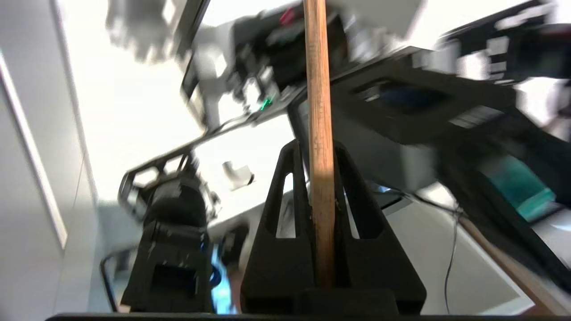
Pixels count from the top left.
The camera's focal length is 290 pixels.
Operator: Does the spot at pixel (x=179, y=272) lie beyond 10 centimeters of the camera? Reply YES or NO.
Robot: YES.
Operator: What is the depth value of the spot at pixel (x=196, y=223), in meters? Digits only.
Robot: 0.390
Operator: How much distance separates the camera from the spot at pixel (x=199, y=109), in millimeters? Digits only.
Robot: 758
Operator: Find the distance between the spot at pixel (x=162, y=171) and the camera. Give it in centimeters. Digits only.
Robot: 44.7
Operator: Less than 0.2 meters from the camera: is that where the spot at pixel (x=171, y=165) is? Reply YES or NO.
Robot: NO.
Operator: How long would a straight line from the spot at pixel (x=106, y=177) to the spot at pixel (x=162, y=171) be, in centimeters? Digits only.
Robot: 71.7
